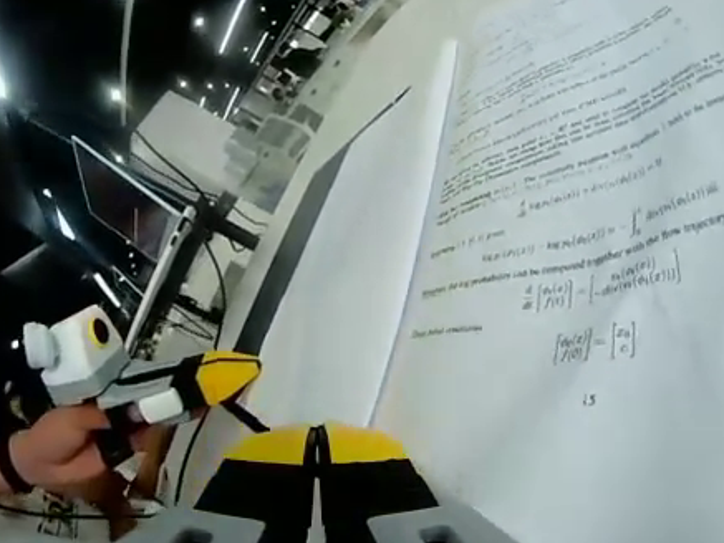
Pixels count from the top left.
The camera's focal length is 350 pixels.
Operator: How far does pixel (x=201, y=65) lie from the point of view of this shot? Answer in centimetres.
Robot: 397.4 cm
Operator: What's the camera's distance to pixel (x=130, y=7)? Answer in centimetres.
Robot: 199.1 cm
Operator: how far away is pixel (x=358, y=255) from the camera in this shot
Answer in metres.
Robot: 0.210 m
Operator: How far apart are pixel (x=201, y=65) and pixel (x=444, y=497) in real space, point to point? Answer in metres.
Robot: 5.409 m
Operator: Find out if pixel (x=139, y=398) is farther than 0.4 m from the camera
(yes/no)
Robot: No
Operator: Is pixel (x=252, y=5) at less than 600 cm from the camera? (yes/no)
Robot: Yes
